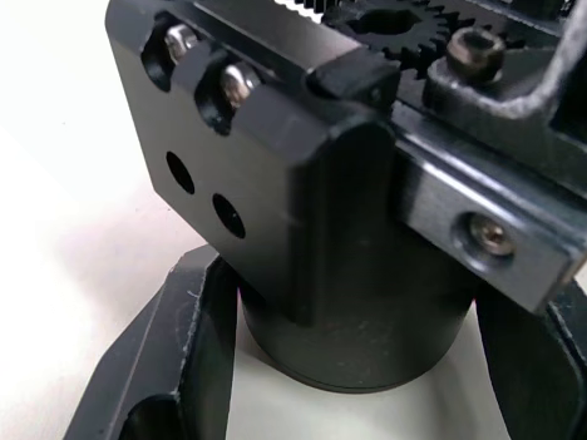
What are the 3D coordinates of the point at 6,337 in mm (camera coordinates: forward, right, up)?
(99, -57, -23)

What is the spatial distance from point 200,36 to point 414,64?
2.7 centimetres

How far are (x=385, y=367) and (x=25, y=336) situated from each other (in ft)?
0.23

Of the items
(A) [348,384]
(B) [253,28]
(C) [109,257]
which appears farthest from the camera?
(C) [109,257]

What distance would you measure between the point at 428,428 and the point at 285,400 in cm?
2.6

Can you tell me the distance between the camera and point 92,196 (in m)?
0.12

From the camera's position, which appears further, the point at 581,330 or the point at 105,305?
the point at 105,305

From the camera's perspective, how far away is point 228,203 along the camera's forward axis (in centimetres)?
6.5

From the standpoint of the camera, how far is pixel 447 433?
0.09 m

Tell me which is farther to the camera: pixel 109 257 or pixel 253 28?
pixel 109 257

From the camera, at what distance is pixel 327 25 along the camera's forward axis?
6.4 cm

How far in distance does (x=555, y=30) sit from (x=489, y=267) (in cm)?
3.3

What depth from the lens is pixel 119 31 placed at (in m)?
0.07

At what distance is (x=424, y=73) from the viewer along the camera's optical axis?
0.06 meters

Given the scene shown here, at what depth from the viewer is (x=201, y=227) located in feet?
0.23

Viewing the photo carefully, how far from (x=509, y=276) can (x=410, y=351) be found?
3.0 cm

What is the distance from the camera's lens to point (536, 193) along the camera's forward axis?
0.166ft

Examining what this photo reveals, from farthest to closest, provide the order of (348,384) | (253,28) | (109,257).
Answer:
(109,257), (348,384), (253,28)

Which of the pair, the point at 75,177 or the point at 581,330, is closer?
the point at 581,330

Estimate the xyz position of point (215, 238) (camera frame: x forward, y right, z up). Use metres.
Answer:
(0.069, -0.011, -0.003)

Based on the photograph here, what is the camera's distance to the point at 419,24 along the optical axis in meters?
0.06

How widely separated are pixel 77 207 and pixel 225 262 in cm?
6.0

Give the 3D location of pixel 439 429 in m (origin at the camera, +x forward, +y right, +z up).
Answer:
(0.086, 0.026, -0.037)
